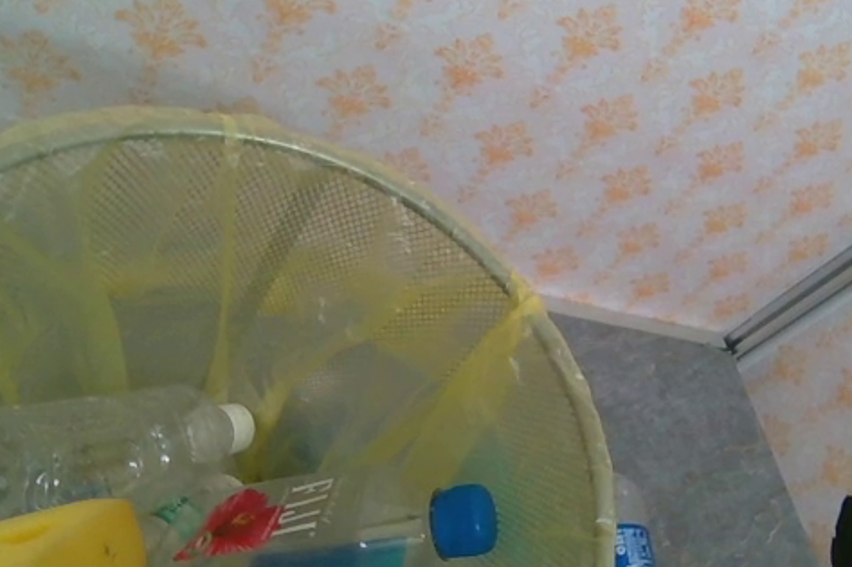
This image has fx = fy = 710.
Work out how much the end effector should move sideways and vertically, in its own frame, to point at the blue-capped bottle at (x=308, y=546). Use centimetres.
7.6 cm left, 17.2 cm down

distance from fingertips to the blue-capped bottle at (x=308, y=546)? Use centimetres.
24.3 cm

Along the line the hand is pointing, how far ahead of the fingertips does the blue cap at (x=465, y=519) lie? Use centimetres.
16.0 cm

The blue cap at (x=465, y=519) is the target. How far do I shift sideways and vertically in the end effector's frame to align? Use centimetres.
0.7 cm left, 16.0 cm down

